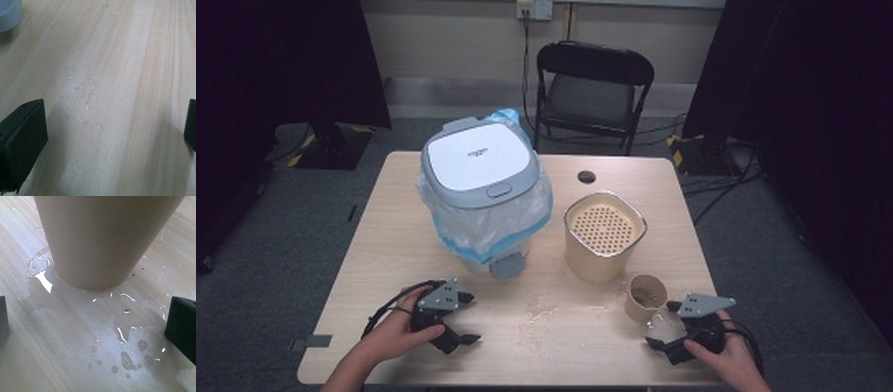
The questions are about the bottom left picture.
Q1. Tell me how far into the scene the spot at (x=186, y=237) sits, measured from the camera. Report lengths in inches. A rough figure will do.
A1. approximately 6 inches

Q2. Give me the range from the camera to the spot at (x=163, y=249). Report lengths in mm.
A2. approximately 136 millimeters

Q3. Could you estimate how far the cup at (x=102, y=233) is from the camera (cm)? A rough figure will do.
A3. approximately 6 centimeters

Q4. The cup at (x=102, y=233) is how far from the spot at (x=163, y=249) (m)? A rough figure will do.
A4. approximately 0.09 meters

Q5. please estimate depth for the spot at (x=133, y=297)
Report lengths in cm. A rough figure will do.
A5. approximately 11 centimeters

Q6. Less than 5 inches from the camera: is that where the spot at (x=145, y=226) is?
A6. yep

